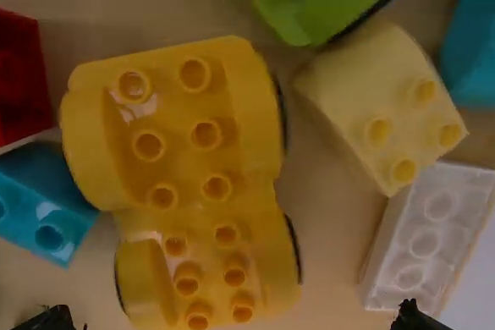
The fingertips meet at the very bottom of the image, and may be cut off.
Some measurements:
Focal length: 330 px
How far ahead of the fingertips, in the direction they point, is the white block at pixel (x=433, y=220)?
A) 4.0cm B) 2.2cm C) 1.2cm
A
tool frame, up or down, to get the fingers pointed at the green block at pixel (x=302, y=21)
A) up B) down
A
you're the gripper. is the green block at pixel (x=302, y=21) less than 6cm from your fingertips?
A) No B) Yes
A
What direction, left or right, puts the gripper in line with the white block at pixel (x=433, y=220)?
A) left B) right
B
